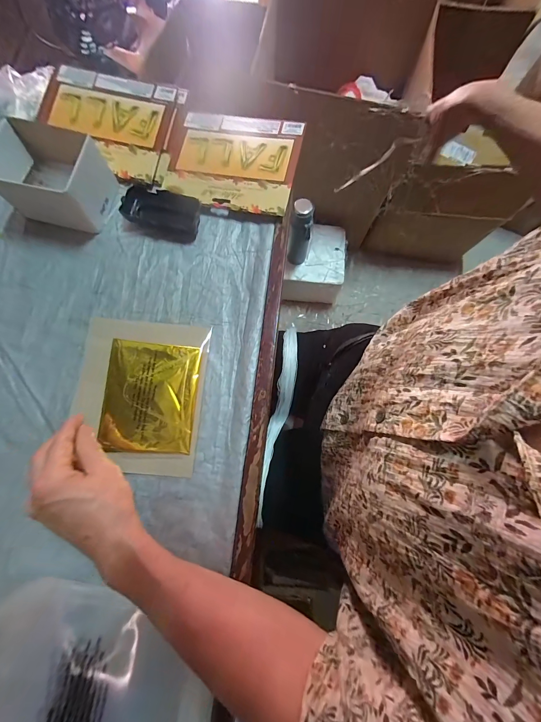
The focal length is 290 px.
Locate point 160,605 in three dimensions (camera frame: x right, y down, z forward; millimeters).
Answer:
(-95, 210, 248)

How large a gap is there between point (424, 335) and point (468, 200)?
0.908 meters

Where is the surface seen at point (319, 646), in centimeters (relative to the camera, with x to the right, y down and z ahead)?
(4.4, 25.5, 25.8)

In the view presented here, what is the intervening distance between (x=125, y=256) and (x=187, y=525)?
37.2cm

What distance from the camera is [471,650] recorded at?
16.1 centimetres

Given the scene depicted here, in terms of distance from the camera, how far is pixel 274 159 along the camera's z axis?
421 mm

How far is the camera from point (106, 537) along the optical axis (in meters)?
0.255

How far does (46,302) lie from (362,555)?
1.618 ft

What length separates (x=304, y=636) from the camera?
0.261 metres

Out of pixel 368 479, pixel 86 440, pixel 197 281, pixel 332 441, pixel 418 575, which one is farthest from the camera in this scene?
pixel 197 281

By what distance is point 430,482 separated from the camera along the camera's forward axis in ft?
0.644

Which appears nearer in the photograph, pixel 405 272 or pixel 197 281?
pixel 197 281

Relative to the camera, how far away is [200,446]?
362 millimetres

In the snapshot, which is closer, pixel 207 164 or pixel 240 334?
pixel 240 334

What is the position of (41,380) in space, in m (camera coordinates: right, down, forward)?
(-0.303, 0.026, 0.381)

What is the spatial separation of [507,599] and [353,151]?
96.7 centimetres

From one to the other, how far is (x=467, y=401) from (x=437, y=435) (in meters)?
0.032

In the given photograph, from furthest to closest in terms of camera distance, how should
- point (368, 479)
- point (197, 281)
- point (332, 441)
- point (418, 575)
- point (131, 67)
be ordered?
point (131, 67) → point (197, 281) → point (332, 441) → point (368, 479) → point (418, 575)

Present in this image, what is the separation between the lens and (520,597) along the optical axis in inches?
5.62

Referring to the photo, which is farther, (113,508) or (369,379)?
(369,379)

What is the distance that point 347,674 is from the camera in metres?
0.215

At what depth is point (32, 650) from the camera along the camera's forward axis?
0.313 m

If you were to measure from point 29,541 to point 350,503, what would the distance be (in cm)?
36.7
